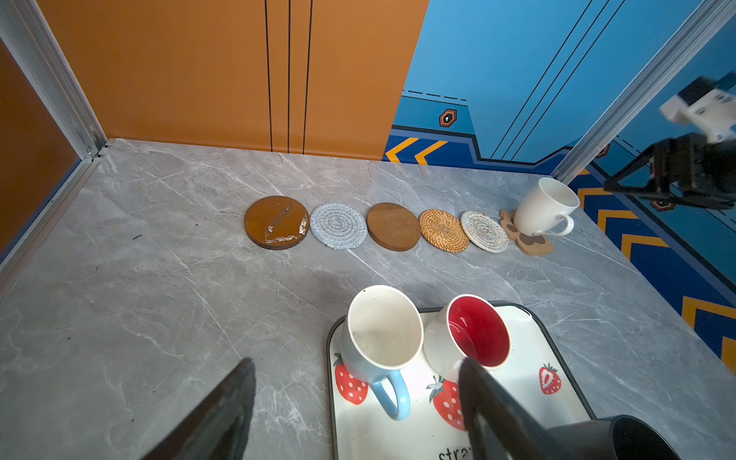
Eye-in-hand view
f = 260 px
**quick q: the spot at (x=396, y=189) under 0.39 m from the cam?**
Nope

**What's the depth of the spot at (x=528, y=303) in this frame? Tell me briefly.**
Looks like 0.480 m.

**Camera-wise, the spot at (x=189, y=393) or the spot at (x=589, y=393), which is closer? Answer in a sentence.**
It looks like the spot at (x=189, y=393) is nearer.

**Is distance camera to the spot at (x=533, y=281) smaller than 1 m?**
Yep

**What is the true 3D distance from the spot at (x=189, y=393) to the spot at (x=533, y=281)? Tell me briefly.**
About 0.575 m apart.

